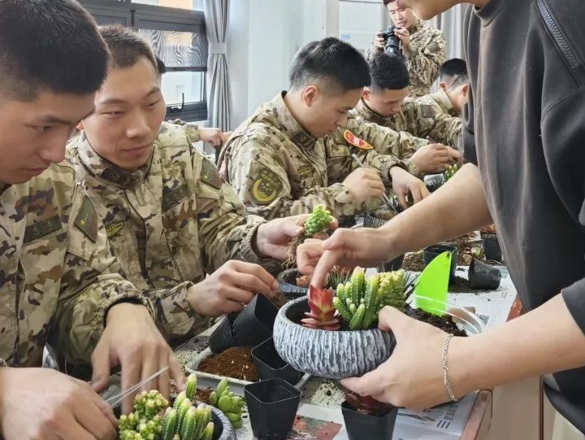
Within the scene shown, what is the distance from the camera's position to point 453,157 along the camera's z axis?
3.84 meters

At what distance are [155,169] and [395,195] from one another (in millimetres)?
1479

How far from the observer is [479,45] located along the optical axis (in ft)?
3.99

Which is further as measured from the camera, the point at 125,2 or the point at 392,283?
the point at 125,2

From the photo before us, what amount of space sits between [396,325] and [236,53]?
226 inches

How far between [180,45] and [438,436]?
5614mm

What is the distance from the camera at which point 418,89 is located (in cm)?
546

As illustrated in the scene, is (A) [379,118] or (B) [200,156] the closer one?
(B) [200,156]

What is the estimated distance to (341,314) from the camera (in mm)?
1255

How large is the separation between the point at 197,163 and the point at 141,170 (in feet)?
0.78

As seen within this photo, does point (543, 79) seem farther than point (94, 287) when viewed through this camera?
No

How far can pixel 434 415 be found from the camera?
129 centimetres

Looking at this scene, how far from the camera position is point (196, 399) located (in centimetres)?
123

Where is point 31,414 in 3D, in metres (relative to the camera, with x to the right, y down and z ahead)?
(-0.36, 0.27, 0.98)

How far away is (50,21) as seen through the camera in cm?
122

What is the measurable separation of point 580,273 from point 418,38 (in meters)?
4.58

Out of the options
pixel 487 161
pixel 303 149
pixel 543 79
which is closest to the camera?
pixel 543 79

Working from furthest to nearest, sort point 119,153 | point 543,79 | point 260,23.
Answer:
point 260,23 > point 119,153 > point 543,79

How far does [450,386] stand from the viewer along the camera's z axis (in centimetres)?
103

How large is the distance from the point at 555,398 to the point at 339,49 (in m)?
1.95

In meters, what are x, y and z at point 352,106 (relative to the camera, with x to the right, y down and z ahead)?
(0.24, -0.46, 2.95)

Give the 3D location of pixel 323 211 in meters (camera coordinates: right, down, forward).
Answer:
(0.08, -0.02, 1.80)

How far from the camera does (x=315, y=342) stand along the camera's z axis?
1203 mm
